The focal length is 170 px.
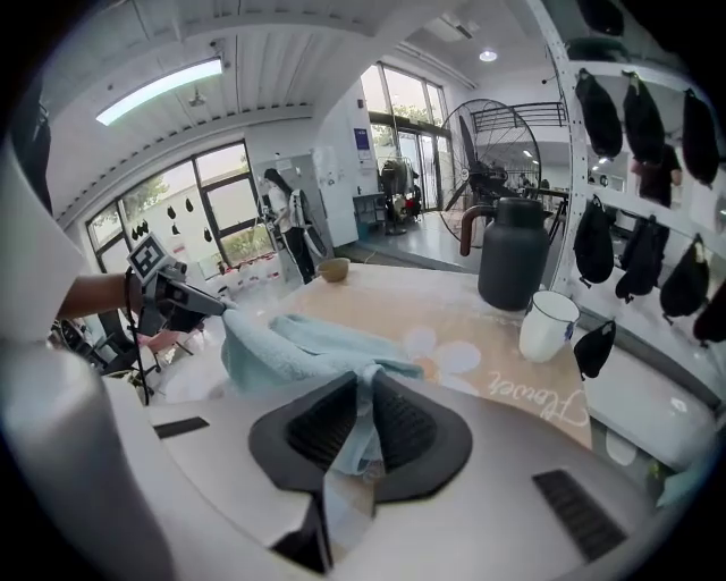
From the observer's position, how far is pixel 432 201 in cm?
458.7

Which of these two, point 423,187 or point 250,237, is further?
point 423,187

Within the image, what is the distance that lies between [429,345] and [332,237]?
2849 millimetres

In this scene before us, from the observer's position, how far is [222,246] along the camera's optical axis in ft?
8.240

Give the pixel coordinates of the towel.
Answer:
(296, 346)

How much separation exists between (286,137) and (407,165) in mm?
2600

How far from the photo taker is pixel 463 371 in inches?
8.61

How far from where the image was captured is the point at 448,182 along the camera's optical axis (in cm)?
449.8

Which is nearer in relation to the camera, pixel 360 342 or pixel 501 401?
pixel 501 401

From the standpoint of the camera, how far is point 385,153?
11.021 ft

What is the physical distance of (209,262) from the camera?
243.5 cm

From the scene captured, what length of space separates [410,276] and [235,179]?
11.638ft

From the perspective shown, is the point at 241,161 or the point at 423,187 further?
the point at 423,187

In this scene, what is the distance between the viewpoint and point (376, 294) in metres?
0.448

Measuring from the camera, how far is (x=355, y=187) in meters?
3.093

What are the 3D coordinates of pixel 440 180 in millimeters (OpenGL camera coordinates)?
(2201, 3200, -4407)

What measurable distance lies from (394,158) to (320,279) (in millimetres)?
4325

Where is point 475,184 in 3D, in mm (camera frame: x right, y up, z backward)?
(575, 547, -734)
